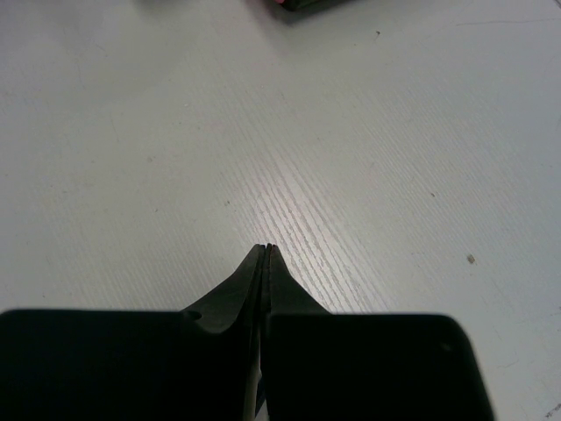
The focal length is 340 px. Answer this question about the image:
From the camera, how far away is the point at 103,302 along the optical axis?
238mm

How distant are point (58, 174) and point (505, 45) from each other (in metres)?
0.393

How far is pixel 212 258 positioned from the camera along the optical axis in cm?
24.8

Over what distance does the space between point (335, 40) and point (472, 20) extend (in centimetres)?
13.0

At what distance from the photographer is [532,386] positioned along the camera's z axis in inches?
9.22

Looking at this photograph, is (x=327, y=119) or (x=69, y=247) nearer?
(x=69, y=247)

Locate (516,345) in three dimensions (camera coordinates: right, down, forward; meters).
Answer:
(0.167, 0.092, 0.240)

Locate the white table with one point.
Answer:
(351, 132)

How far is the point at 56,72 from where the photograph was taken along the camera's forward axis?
28.3 centimetres

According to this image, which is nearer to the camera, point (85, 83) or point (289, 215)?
point (289, 215)

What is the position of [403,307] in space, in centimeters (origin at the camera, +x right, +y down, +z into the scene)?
(8.8, 6.5, 24.4)

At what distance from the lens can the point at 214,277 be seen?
245 mm

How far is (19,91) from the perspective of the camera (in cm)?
27.7

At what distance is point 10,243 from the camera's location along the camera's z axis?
246 mm

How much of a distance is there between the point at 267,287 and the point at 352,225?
172 mm

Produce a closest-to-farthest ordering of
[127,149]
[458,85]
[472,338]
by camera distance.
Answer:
1. [472,338]
2. [127,149]
3. [458,85]

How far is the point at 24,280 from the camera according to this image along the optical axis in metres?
0.240

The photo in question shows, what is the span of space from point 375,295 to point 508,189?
0.139 meters
